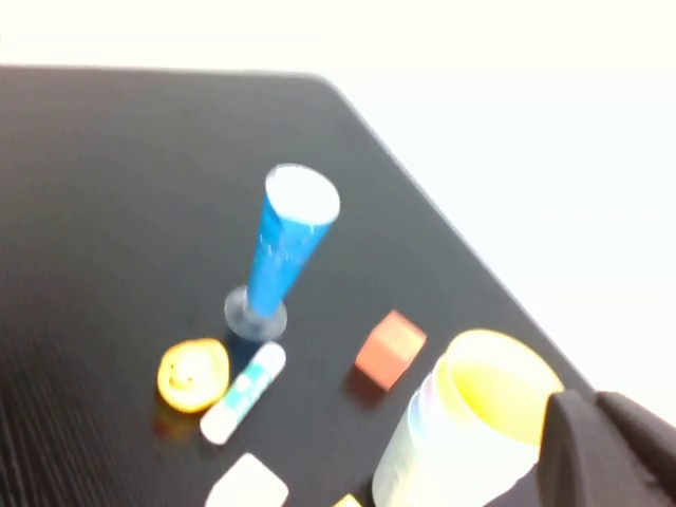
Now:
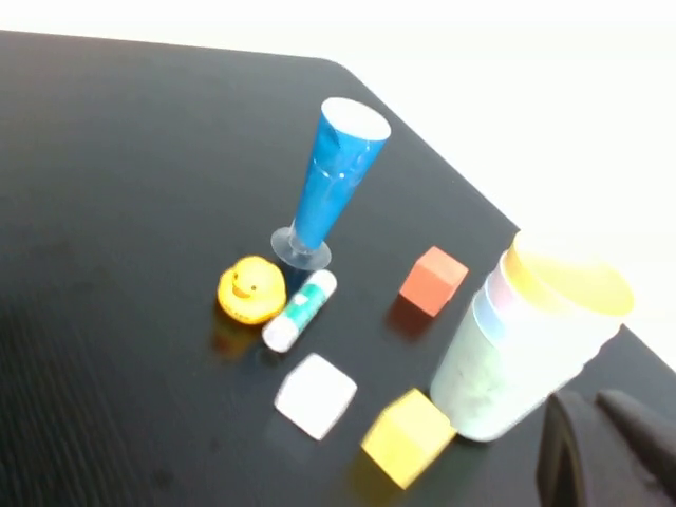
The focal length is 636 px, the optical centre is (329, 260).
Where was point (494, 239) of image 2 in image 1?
[466, 294]
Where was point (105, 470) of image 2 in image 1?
out of view
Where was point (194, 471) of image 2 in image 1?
out of view
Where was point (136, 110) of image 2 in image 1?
[97, 159]
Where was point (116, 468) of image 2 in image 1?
out of view
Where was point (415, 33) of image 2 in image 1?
[400, 57]
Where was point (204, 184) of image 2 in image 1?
[159, 245]
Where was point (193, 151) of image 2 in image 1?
[153, 205]
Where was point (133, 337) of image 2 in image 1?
[63, 434]
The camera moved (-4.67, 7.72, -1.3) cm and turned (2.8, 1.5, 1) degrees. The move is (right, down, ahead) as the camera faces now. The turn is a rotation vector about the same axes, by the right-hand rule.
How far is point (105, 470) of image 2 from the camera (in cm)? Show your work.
In image 1: out of view, so can't triangulate
Depth ≈ 31.2 cm
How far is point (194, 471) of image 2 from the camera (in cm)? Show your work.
In image 1: out of view, so can't triangulate
Depth ≈ 32.6 cm
